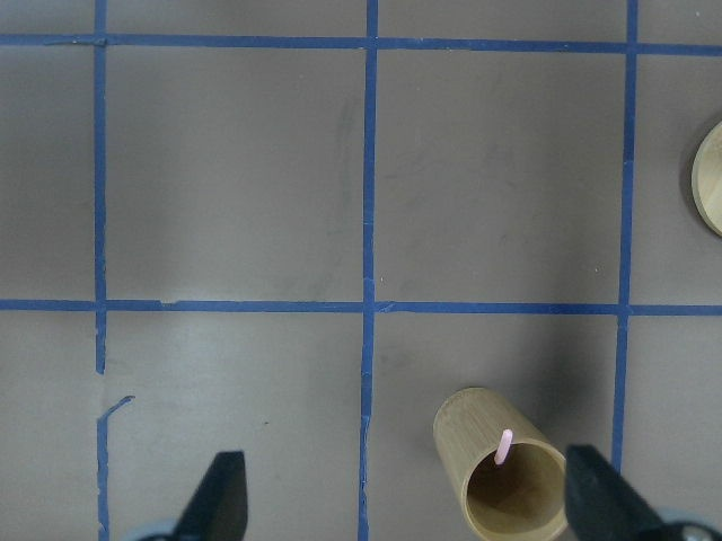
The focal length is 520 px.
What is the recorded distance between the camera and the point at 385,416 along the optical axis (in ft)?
1.616

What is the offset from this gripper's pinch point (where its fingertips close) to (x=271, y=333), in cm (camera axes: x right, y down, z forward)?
(-9.7, 0.0, 32.6)

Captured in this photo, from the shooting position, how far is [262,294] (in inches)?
19.06

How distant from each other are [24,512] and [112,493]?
0.286 ft

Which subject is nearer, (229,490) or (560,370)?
(229,490)

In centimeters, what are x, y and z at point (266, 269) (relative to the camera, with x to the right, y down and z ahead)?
(-8.9, -0.1, 48.3)

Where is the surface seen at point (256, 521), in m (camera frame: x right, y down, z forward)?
(-0.101, 0.238, 0.497)

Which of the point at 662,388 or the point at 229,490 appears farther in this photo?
the point at 662,388

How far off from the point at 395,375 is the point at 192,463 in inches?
8.18

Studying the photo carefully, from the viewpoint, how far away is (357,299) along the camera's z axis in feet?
1.593

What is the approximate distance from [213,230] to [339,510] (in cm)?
28.8

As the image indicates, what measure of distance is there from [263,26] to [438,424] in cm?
39.1

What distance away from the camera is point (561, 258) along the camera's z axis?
0.486m

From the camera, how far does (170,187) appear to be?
0.477m

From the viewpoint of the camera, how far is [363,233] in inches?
18.98

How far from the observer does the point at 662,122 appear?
48.0 cm

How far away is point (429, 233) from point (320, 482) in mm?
256

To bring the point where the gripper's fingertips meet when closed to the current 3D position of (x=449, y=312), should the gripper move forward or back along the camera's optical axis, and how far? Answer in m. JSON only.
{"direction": "forward", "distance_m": 0.328}

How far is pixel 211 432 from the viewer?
491mm

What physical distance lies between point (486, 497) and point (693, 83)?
0.415 metres

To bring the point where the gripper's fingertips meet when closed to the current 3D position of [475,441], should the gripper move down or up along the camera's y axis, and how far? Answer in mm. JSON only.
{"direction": "down", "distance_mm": 68}

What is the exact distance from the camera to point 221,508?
0.396 feet

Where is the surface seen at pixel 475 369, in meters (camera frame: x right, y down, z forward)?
(0.105, 0.092, 0.491)

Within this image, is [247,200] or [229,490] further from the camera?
[247,200]

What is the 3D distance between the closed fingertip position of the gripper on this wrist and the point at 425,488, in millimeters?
371
